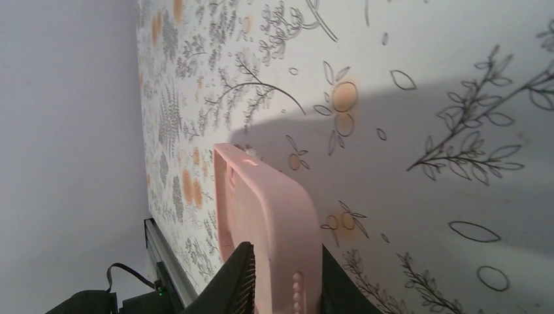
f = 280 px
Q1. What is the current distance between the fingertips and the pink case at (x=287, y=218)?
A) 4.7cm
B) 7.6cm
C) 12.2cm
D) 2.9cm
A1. D

